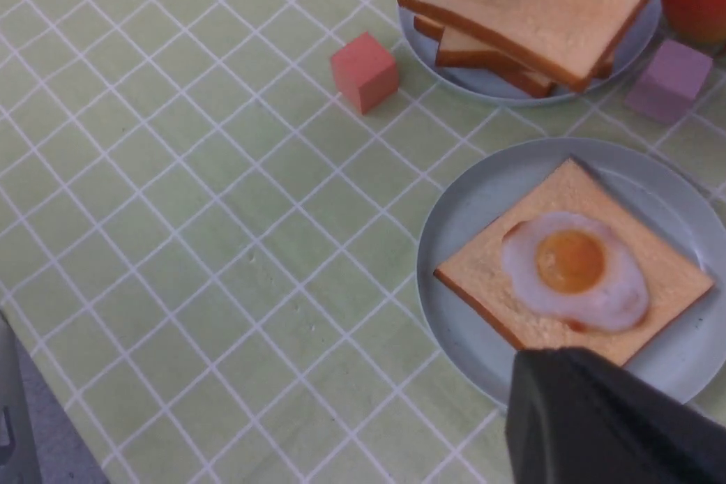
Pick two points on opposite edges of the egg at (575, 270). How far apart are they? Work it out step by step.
Real span ≈ 6.7 cm
Edge pixels: (558, 318), (595, 220)
Apparent span = √((595 − 558)² + (318 − 220)²) = 105 px
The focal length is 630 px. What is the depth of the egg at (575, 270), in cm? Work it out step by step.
Depth = focal length × real span ÷ apparent span = 630 × 6.7 ÷ 105 = 40.2 cm
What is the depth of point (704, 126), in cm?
42.6
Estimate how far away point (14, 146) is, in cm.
51.6
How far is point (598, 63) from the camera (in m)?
0.33
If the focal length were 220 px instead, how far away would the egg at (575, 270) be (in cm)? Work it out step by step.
Depth = focal length × real span ÷ apparent span = 220 × 6.7 ÷ 105 = 14.0 cm
